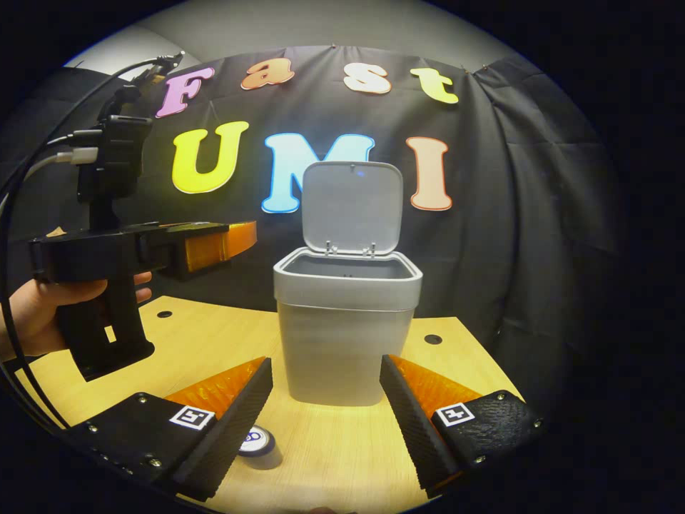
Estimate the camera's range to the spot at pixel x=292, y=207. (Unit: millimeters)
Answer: 650 millimeters
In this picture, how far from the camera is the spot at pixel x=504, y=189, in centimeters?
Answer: 68.0 centimeters
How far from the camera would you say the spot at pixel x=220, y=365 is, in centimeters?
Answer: 38.6 centimeters
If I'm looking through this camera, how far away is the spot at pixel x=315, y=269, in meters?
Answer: 0.444 meters
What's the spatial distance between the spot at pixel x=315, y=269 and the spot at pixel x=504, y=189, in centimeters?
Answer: 80.1 centimeters
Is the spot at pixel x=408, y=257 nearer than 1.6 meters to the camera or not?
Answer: yep
